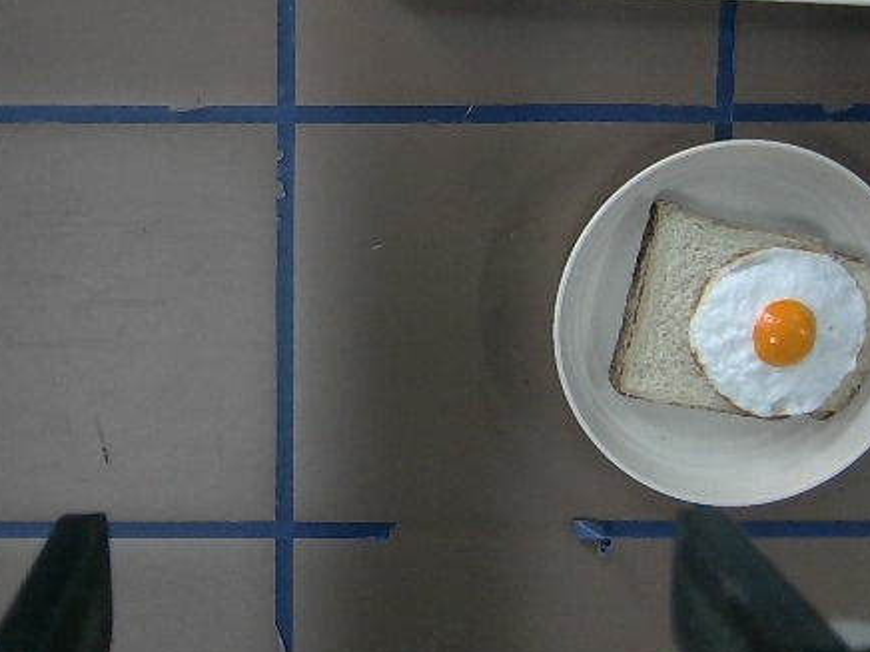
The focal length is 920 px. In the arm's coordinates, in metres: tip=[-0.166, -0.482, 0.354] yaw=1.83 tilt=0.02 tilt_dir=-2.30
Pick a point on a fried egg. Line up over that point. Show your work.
Fried egg: at (777, 331)
Going straight down, the gripper lands at: (338, 247)
Offset right in the picture ≈ 0.232 m
Offset up in the picture ≈ -0.042 m
Picture right, in the arm's axes = (cos(yaw), sin(yaw)) = (cos(1.83), sin(1.83)) = (-0.256, 0.967)
Picture up, in the arm's axes = (-sin(yaw), cos(yaw)) = (-0.967, -0.256)
Move = offset right × picture right + offset up × picture up = 0.232 × (-0.256, 0.967) + (-0.042) × (-0.967, -0.256) = (-0.019, 0.235) m
New position = tip + move = (-0.166, -0.482) + (-0.019, 0.235) = (-0.185, -0.247) m
Length of the move = √((-0.019)² + 0.235²) = 0.236 m
Lined up already (within 0.02 m)? 0.236 ≥ 0.02, so no
